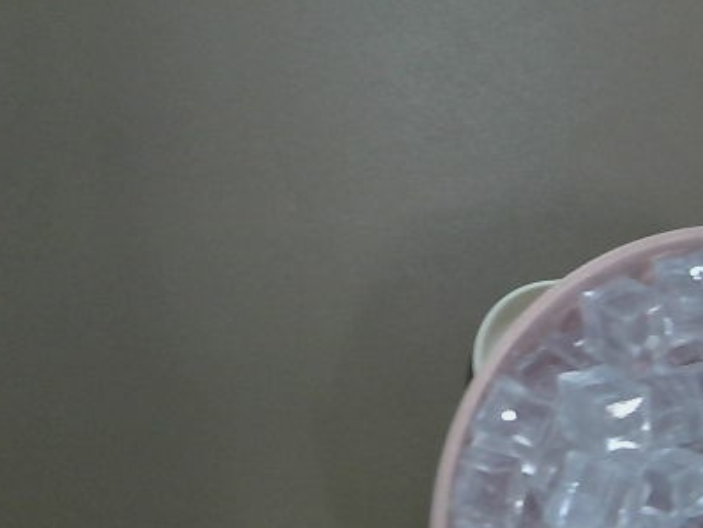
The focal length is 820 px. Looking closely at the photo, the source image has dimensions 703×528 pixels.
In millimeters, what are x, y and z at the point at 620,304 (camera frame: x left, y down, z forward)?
(-87, 13, 257)

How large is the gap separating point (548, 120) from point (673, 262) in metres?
0.13

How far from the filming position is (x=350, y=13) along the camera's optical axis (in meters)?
0.38

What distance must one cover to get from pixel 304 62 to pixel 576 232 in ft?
0.47

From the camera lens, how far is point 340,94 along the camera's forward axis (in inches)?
14.64

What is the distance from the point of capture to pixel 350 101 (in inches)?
14.60

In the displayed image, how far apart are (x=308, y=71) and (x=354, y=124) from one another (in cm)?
3.3

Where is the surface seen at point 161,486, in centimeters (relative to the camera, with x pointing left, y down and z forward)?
(7.3, 8.7, 32.3)

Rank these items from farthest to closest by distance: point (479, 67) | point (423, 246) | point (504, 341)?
point (479, 67)
point (423, 246)
point (504, 341)

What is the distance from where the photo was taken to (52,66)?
377 mm

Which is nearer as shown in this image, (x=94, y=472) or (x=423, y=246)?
(x=94, y=472)

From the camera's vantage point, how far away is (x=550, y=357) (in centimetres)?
26.1

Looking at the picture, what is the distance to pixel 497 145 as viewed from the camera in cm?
36.4

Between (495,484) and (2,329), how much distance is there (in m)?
0.21

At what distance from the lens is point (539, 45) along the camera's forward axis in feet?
1.24

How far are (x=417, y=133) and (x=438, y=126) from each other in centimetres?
1.0

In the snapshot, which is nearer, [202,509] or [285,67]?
[202,509]

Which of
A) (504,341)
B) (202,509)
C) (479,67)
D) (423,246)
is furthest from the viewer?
(479,67)

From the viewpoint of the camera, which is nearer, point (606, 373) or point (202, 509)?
point (606, 373)

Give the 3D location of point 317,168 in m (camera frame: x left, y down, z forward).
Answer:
(0.015, -0.041, 0.362)

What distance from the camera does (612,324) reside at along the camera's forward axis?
258mm

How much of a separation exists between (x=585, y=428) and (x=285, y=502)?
0.13 m

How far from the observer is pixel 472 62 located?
1.233ft
